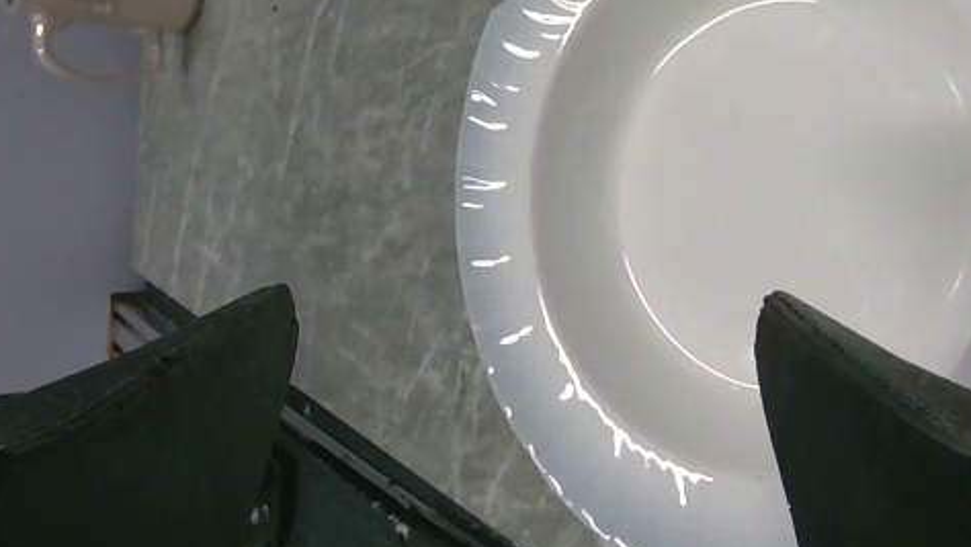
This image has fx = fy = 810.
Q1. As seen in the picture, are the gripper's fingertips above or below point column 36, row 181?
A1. Below.

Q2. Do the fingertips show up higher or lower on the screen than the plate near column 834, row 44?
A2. Lower.

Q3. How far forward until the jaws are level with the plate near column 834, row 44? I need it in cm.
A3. 9.8 centimetres.

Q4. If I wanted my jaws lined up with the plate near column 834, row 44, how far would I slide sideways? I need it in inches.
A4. 3.3 inches to the right.

